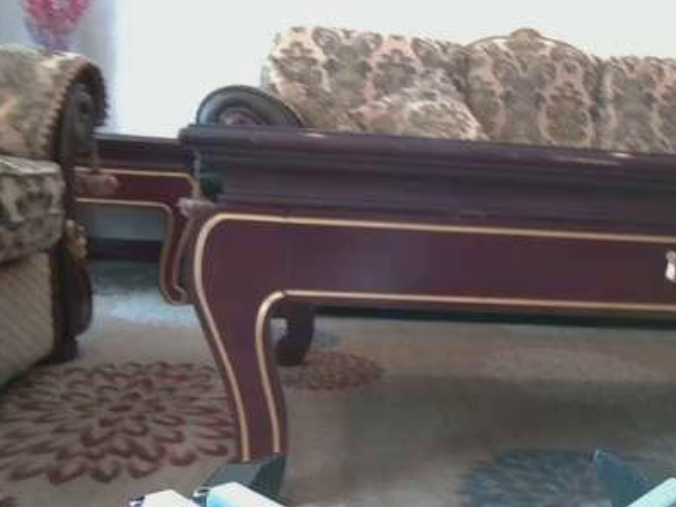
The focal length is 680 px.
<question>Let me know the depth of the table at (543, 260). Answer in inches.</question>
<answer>33.4</answer>
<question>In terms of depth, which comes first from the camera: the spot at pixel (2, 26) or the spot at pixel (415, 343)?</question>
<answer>spot at pixel (415, 343)</answer>
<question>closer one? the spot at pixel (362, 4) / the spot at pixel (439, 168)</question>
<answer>spot at pixel (439, 168)</answer>
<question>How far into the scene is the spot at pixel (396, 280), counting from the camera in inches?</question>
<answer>33.7</answer>
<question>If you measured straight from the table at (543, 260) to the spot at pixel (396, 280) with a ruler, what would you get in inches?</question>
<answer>7.5</answer>
